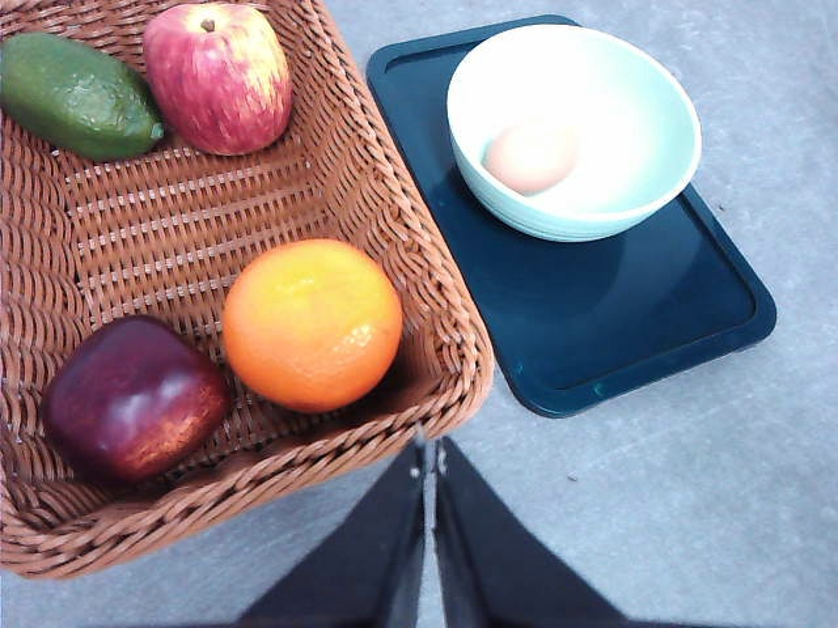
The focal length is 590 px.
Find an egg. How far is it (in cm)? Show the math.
Location: (533, 153)
Endpoints: (508, 127), (561, 179)
Apparent size = sqrt((561 - 508)**2 + (179 - 127)**2) = 74 px
True size ~ 4.8 cm
Distance from the camera = focal length * true size / apparent size = 590 * 4.8 / 74 = 38.3 cm
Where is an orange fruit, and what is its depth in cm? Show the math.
Location: (312, 308)
Endpoints: (223, 325), (401, 325)
Apparent size = 401 - 223 = 178 px
True size ~ 7.3 cm
Distance from the camera = focal length * true size / apparent size = 590 * 7.3 / 178 = 24.2 cm
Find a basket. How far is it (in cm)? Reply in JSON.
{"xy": [149, 234], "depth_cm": 31.5}
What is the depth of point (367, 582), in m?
0.076
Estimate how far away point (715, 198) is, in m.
0.387
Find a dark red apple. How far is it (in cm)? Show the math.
Location: (135, 399)
Endpoints: (77, 349), (183, 455)
Apparent size = sqrt((183 - 77)**2 + (455 - 349)**2) = 150 px
True size ~ 5.7 cm
Distance from the camera = focal length * true size / apparent size = 590 * 5.7 / 150 = 22.4 cm
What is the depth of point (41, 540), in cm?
19.7
